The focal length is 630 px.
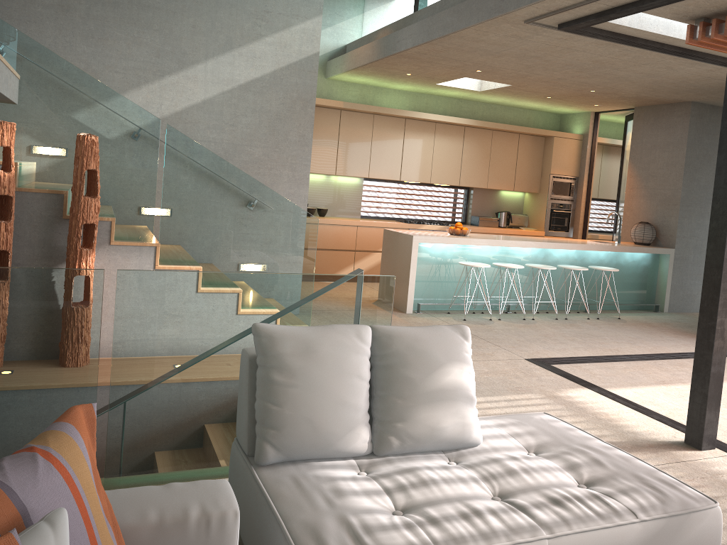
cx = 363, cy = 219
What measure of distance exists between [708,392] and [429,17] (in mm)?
4342

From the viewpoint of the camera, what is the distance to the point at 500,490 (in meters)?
2.23

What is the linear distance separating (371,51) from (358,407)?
609 cm

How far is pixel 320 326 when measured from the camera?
2.43 metres

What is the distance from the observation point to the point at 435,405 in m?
2.48

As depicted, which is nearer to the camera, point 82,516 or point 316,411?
point 82,516

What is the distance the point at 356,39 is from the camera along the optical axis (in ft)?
31.1

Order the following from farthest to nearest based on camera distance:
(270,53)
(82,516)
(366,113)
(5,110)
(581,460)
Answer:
1. (366,113)
2. (270,53)
3. (5,110)
4. (581,460)
5. (82,516)

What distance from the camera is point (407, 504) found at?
2080 mm

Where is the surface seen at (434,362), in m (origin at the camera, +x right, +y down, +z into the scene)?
(0.28, 0.57, 2.53)

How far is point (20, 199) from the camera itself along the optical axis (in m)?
4.32

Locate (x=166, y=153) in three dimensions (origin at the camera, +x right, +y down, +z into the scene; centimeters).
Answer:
(-149, -50, 475)

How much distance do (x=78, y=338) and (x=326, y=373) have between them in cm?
112

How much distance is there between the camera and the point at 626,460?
8.31 ft

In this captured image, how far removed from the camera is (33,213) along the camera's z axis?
14.3 feet

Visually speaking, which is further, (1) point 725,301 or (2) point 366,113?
(2) point 366,113

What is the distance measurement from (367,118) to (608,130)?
4994mm

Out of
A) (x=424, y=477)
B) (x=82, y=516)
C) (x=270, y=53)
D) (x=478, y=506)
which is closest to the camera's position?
(x=82, y=516)

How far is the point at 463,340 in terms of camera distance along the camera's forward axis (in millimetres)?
2648

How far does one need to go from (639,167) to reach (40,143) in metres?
8.13

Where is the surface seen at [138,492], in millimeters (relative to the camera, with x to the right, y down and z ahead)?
(-590, 715, 1642)

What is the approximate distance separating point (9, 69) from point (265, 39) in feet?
9.48

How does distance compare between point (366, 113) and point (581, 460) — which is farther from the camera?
point (366, 113)
